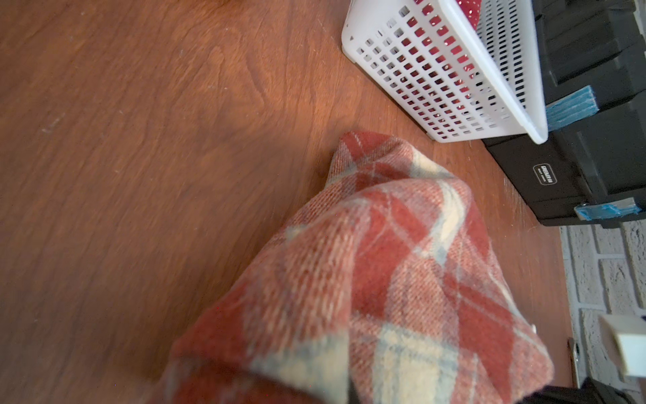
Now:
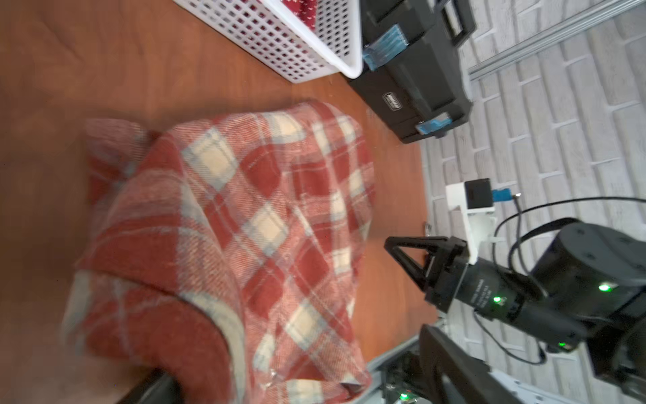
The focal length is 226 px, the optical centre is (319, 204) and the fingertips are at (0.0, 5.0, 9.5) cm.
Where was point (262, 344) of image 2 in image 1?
out of view
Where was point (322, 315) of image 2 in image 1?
out of view
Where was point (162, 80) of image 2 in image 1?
[324, 126]
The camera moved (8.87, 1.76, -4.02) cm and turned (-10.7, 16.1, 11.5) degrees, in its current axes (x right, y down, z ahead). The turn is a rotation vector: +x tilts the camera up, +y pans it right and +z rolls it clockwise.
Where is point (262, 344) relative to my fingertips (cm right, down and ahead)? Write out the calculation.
Match in image 1: out of view, so can't triangulate
Depth ≈ 24.4 cm
Right of the camera ≈ -6.1 cm
Down from the camera ≈ 14.1 cm
From the fingertips = (right, down, depth) - fingertips = (-6.1, 14.1, 24.4) - (0.0, 5.0, 9.5) = (-6.1, 9.1, 14.9) cm
Between the fingers? no
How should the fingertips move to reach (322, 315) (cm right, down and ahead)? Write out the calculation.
Match in image 1: out of view, so can't triangulate
Depth ≈ 28.8 cm
Right of the camera ≈ 0.4 cm
Down from the camera ≈ 13.2 cm
From the fingertips = (right, down, depth) - fingertips = (0.4, 13.2, 28.8) - (0.0, 5.0, 9.5) = (0.4, 8.2, 19.3) cm
Between the fingers? no
